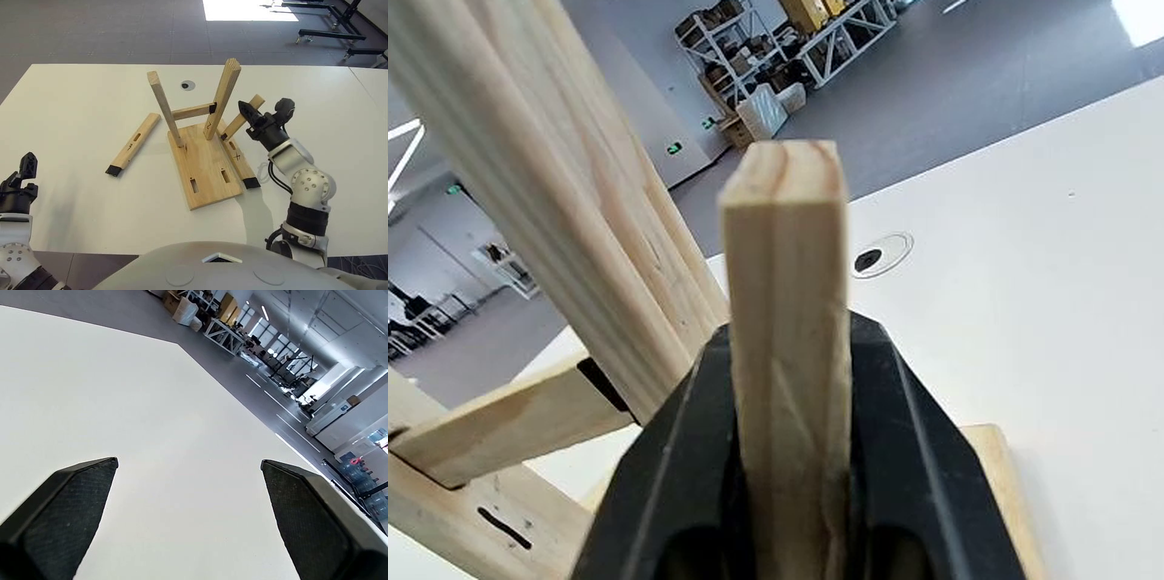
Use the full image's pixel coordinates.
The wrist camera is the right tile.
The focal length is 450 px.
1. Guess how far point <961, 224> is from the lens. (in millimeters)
around 332mm
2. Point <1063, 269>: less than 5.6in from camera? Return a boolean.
false
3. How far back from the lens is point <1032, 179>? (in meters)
around 0.321m
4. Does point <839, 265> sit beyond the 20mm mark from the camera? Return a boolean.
true
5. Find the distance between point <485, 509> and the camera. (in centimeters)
around 16.5cm
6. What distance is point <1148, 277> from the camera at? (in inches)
around 8.2in
